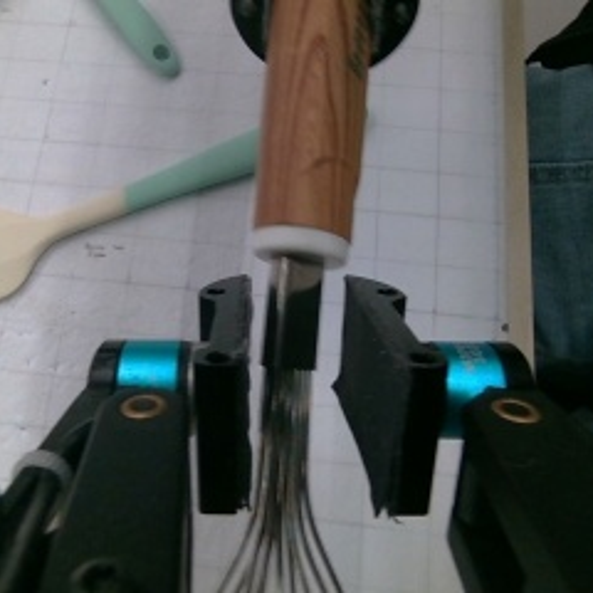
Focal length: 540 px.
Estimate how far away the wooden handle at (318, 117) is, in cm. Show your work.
True size ≈ 2.0 cm
Endpoints: (264, 114), (363, 121)
Apparent size = √((363 − 264)² + (121 − 114)²) = 99 px
Distance = focal length × true size ÷ apparent size = 540 × 2.0 ÷ 99 = 10.9 cm
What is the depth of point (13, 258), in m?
0.215
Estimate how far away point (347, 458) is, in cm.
19.3
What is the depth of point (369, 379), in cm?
9.3
